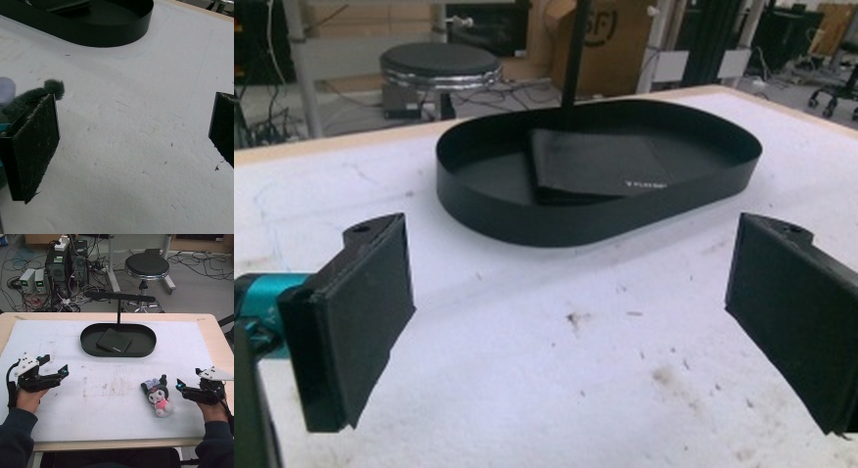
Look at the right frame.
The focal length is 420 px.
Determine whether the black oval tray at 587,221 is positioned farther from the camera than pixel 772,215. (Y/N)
N

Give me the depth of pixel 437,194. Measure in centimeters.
It's about 30.0 centimeters away.

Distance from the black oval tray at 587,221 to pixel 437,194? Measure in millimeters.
Roughly 111 millimeters.

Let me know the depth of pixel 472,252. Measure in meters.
Around 0.255 meters.

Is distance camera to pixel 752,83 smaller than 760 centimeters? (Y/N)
Y

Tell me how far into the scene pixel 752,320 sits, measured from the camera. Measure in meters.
0.099 meters from the camera.

